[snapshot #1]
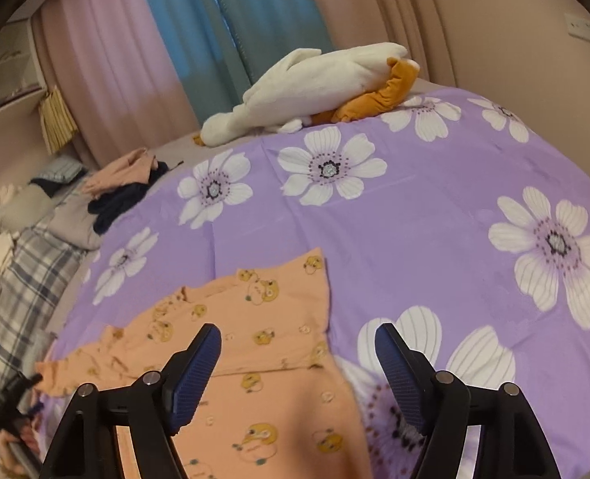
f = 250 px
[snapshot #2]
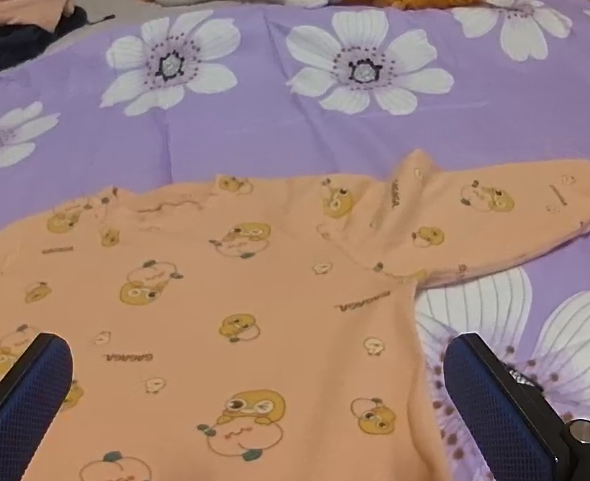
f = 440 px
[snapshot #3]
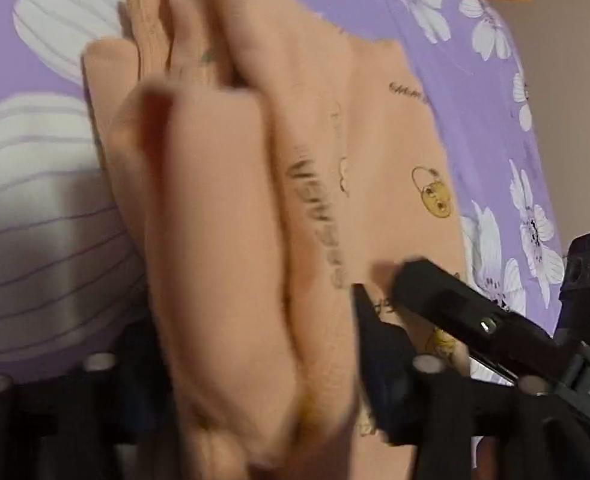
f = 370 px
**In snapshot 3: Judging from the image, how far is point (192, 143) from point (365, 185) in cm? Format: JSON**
{"estimate_cm": 8.9}

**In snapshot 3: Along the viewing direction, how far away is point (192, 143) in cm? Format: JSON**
{"estimate_cm": 7.2}

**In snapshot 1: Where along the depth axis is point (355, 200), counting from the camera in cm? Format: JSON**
{"estimate_cm": 43.7}

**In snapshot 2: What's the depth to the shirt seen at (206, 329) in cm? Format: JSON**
{"estimate_cm": 28.4}

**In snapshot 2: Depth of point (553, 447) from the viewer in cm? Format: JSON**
{"estimate_cm": 6.5}

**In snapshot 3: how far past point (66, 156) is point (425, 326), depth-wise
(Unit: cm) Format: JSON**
{"estimate_cm": 4.1}

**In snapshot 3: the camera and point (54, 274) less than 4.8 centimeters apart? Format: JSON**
{"estimate": false}

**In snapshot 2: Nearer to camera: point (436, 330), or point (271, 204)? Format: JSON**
{"estimate": "point (436, 330)"}

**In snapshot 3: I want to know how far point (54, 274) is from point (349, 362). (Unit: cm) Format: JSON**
{"estimate_cm": 8.2}

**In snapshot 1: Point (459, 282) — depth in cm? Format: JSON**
{"estimate_cm": 24.6}

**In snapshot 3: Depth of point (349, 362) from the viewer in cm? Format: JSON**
{"estimate_cm": 8.7}

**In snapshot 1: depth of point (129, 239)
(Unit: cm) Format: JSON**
{"estimate_cm": 67.5}

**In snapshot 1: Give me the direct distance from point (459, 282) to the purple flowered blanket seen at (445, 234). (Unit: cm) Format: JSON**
{"estimate_cm": 8.6}

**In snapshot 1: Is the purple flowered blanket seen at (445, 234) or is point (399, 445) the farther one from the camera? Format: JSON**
{"estimate": "purple flowered blanket seen at (445, 234)"}

